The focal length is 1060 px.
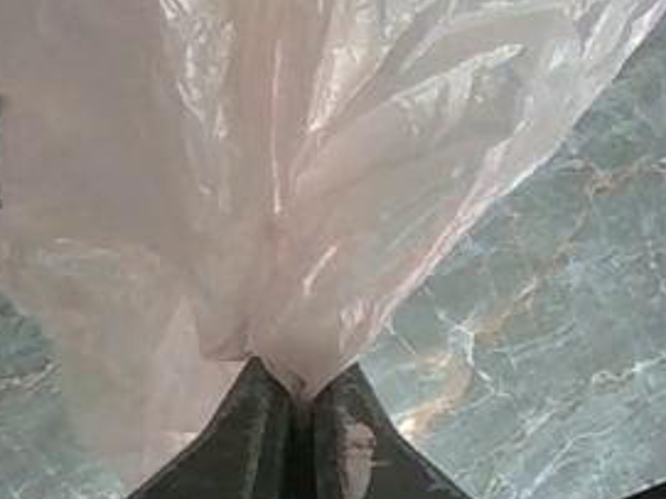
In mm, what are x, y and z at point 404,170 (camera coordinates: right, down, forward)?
(9, -10, 129)

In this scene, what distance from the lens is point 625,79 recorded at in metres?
0.276

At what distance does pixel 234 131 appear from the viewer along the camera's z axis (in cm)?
13.1

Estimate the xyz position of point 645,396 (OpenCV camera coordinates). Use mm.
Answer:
(87, 41, 299)

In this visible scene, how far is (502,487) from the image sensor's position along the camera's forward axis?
0.930ft

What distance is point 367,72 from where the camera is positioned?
0.129 metres

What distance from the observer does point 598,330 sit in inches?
11.31

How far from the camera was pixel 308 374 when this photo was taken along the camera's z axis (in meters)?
0.127

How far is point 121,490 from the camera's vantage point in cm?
23.8

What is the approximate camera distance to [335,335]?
0.414 ft

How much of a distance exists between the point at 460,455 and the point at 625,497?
0.059m

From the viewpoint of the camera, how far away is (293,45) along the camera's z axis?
129 millimetres

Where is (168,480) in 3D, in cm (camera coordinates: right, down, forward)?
(-1.5, 2.1, 9.6)
